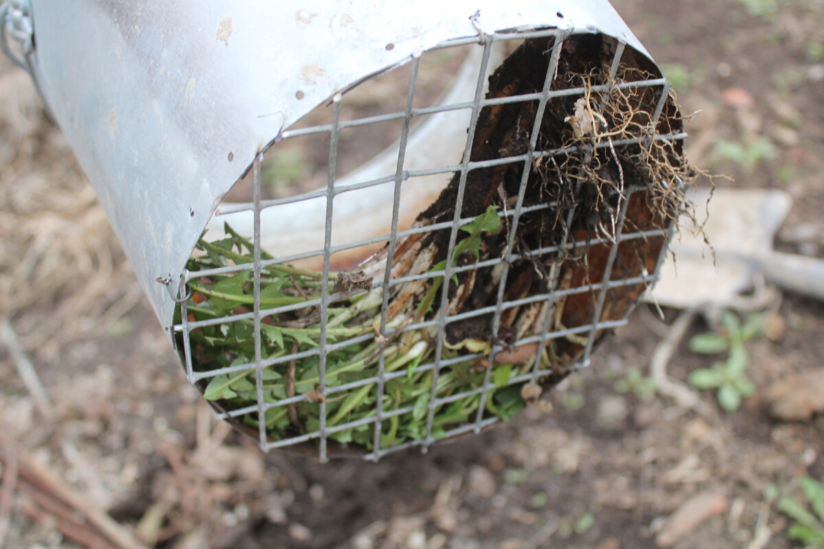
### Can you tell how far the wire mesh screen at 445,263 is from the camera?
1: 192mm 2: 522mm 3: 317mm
1

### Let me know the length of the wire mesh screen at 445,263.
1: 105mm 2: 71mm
1

